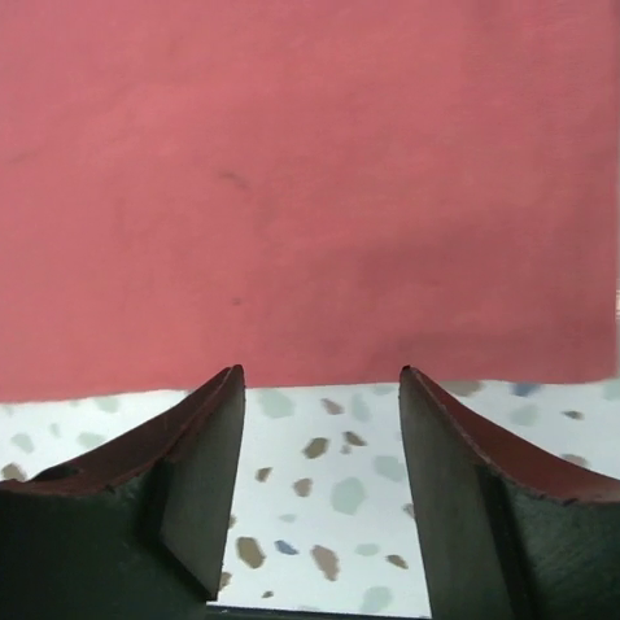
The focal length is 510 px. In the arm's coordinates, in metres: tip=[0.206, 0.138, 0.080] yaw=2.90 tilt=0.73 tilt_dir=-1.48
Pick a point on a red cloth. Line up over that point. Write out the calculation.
Red cloth: at (157, 193)
Going straight down, the gripper lands at: (369, 329)
Offset right in the picture ≈ -0.097 m
Offset up in the picture ≈ 0.058 m
Picture right, in the arm's axes = (cos(yaw), sin(yaw)) = (cos(2.90), sin(2.90)) = (-0.971, 0.239)
Picture up, in the arm's axes = (-sin(yaw), cos(yaw)) = (-0.239, -0.971)
Move = offset right * picture right + offset up * picture up = -0.097 * (-0.971, 0.239) + 0.058 * (-0.239, -0.971) = (0.080, -0.080) m
Target = tip + move = (0.206, 0.138) + (0.080, -0.080) = (0.286, 0.058) m
Length of the move = sqrt(0.080^2 + (-0.080)^2) = 0.113 m
Lined up to begin with (within 0.02 m)? 0.113 >= 0.02, so no
